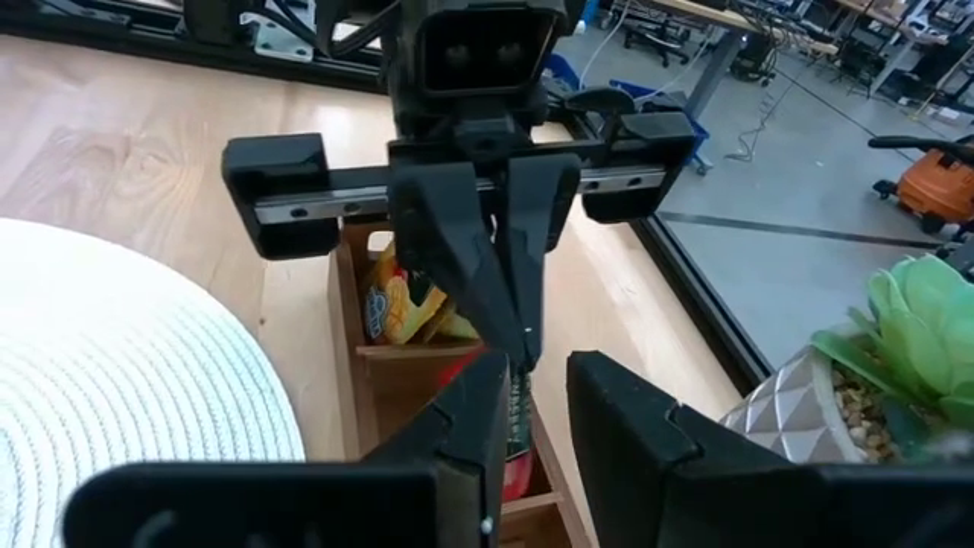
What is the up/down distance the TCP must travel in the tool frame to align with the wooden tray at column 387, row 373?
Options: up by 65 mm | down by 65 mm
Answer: down by 65 mm
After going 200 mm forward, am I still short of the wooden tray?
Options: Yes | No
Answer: No
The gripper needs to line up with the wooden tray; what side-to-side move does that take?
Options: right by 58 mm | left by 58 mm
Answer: left by 58 mm
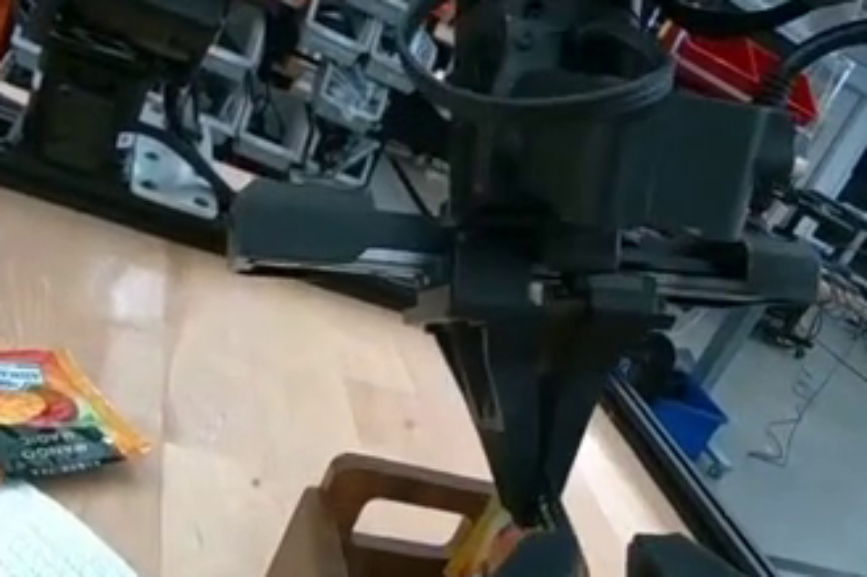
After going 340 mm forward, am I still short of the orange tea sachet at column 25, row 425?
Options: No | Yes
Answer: No
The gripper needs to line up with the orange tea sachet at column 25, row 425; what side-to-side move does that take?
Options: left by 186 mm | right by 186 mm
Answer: left by 186 mm
